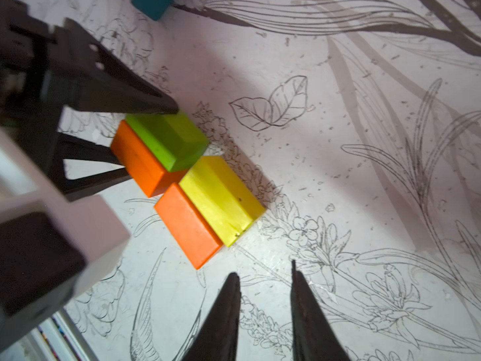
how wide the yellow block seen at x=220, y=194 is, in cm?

4 cm

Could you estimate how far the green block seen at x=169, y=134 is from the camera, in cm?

17 cm

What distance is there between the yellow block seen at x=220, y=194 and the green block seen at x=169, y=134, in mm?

59 mm

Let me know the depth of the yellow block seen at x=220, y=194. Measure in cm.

16 cm

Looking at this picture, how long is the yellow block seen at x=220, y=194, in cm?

6 cm

